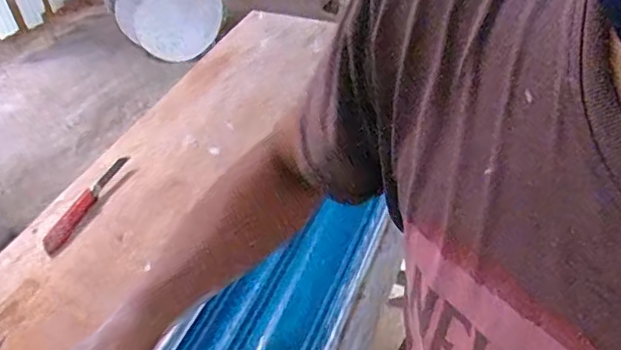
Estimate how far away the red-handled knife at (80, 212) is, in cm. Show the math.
Edge pixels: (128, 156), (45, 251)
Actual span across the view ≈ 22.5 cm
Span in pixels = sqrt((128 - 45)^2 + (251 - 156)^2) = 126 px
Focal length ≈ 550 px
Distance = focal length * actual span / span in pixels = 550 * 22.5 / 126 = 98.2 cm
